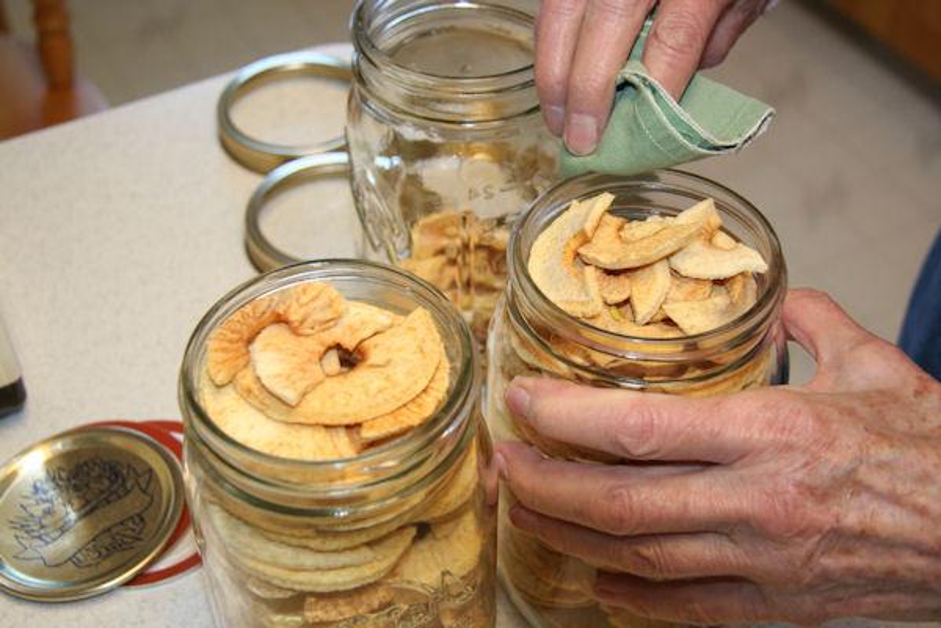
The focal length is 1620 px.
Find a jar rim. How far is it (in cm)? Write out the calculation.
Location: (330, 270)
Endpoints: (185, 355), (477, 371)
Size in the image = sqrt((477 - 185)^2 + (371 - 355)^2) = 292 px
Physical size: about 9.0 cm
Distance from the camera = focal length * physical size / size in the image = 1620 * 9.0 / 292 = 49.9 cm
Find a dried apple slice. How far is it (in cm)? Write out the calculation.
Location: (364, 380)
Endpoints: (273, 418), (443, 346)
Size in the image = sqrt((443 - 273)^2 + (418 - 346)^2) = 185 px
Physical size: about 5.6 cm
Distance from the camera = focal length * physical size / size in the image = 1620 * 5.6 / 185 = 49.0 cm
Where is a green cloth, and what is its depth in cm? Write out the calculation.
Location: (668, 124)
Endpoints: (562, 148), (770, 107)
Size in the image = sqrt((770 - 562)^2 + (148 - 107)^2) = 212 px
Physical size: about 7.4 cm
Distance from the camera = focal length * physical size / size in the image = 1620 * 7.4 / 212 = 56.5 cm
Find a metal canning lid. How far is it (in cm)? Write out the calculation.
Location: (265, 76)
Endpoints: (232, 157), (320, 54)
Size in the image = sqrt((320 - 232)^2 + (157 - 54)^2) = 135 px
Physical size: about 7.0 cm
Distance from the camera = focal length * physical size / size in the image = 1620 * 7.0 / 135 = 84.0 cm
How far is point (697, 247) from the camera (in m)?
0.54
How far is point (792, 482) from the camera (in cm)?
50.5
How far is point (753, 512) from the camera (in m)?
0.50
